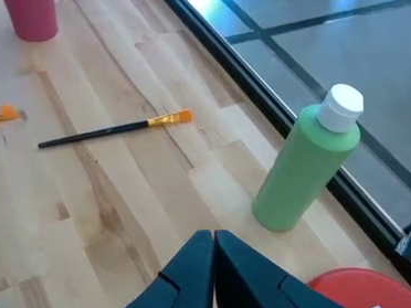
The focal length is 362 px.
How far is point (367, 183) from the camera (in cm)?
152.6
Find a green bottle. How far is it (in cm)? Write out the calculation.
Pixel: (305, 162)
Edge pixels: (286, 140), (332, 175)
Size in pixels = √((332 − 286)² + (175 − 140)²) = 58 px
Physical size ≈ 4.7 cm
Depth = focal length × physical size / size in pixels = 362 × 4.7 / 58 = 29.3 cm
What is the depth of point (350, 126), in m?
0.26
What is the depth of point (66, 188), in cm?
37.5
